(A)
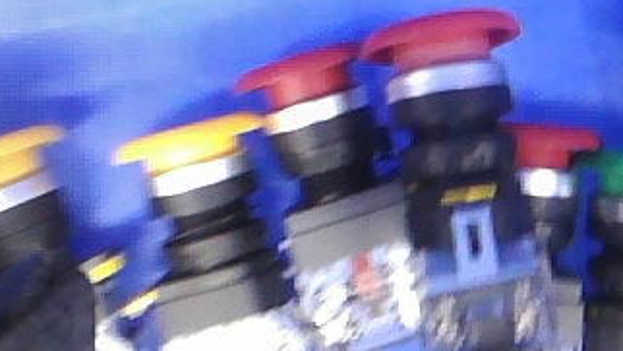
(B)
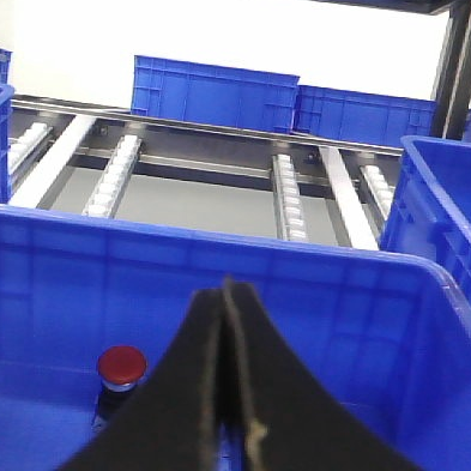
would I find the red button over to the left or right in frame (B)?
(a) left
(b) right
(a)
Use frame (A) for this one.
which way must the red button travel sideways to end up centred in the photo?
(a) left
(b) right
(a)
